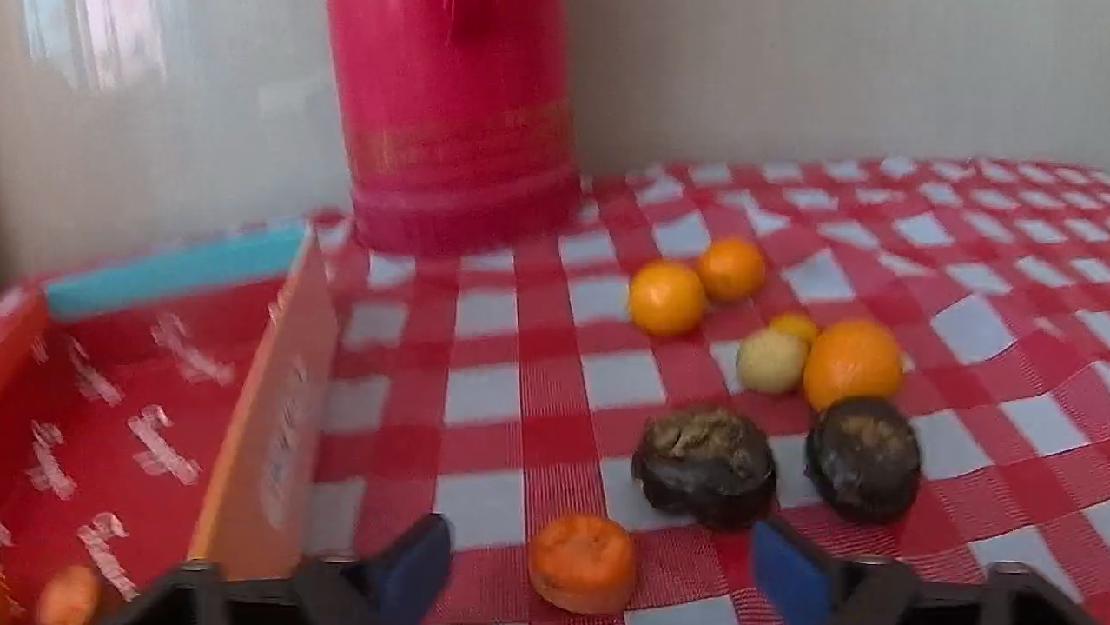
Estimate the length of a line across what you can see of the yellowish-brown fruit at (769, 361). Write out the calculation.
Actual span: about 2.4 cm
Endpoints: (762, 392), (778, 330)
Span in pixels = sqrt((778 - 762)^2 + (392 - 330)^2) = 64 px
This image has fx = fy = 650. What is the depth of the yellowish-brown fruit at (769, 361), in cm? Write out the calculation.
Distance = focal length * actual span / span in pixels = 650 * 2.4 / 64 = 24.4 cm
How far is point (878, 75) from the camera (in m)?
0.479
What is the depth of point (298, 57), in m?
0.412
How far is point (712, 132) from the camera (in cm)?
49.5
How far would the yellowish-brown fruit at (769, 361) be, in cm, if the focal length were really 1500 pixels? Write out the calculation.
Distance = focal length * actual span / span in pixels = 1500 * 2.4 / 64 = 56.2 cm
